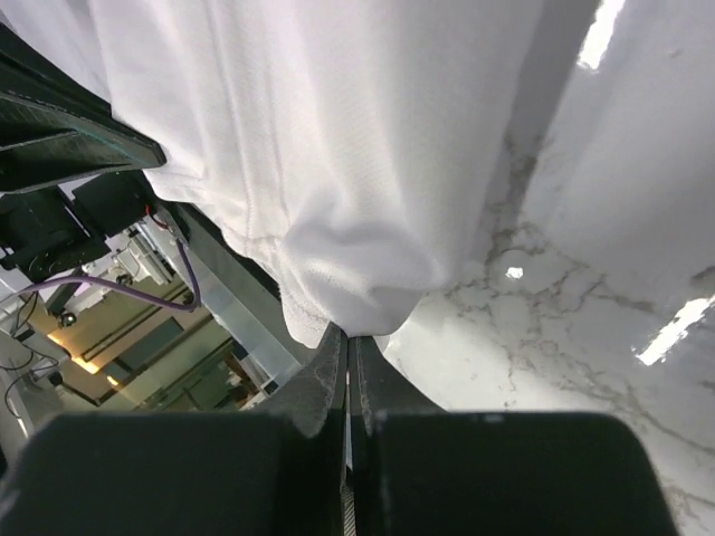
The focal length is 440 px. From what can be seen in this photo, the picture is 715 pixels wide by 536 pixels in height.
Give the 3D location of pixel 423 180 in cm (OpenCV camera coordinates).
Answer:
(1.4, -1.8, 9.0)

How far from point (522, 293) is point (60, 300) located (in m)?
1.483

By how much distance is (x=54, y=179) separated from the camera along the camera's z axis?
21.0 cm

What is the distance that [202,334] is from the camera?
5.121m

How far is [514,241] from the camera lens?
98 mm

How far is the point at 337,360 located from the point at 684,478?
8.9cm

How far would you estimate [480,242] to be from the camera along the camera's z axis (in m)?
0.108

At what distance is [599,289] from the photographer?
0.288ft

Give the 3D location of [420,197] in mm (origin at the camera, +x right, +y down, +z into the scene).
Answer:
(14, -15, 93)

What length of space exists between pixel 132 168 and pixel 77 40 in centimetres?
17.3

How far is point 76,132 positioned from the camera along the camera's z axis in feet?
0.639

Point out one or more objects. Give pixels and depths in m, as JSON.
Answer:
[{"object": "white t-shirt", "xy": [335, 168], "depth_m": 0.113}]

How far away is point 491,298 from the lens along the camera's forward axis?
12.0 centimetres

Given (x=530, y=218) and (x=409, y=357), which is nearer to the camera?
(x=530, y=218)

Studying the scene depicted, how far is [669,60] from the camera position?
5.5 centimetres

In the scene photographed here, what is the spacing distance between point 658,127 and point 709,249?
2.1 centimetres

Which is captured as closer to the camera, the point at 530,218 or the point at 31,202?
the point at 530,218

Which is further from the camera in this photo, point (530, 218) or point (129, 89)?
point (129, 89)
